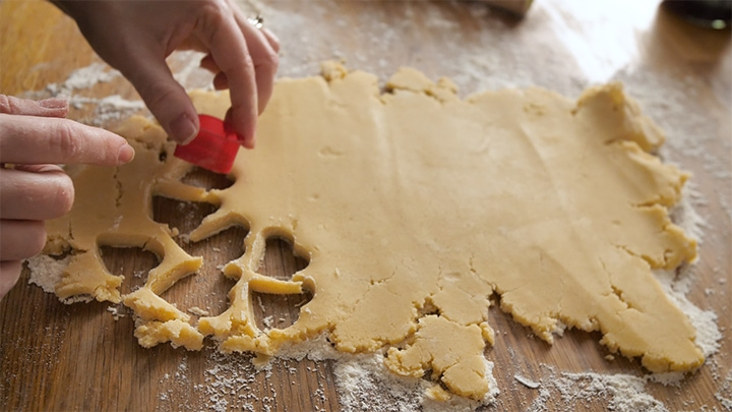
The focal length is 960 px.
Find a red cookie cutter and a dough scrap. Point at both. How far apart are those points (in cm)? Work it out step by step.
Red cookie cutter: pixel (210, 146), depth ≈ 53.6 cm
Dough scrap: pixel (413, 226), depth ≈ 54.1 cm
Offset in the image plane ≈ 12.2 cm
Depth offset = 54.1 - 53.6 = 0.5 cm
Total distance = √(offset in the image plane² + depth offset²) = √(12.2² + 0.5²) = 12.2 cm
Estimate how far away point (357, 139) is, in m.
0.580
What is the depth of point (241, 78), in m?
0.522
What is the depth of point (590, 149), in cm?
60.9
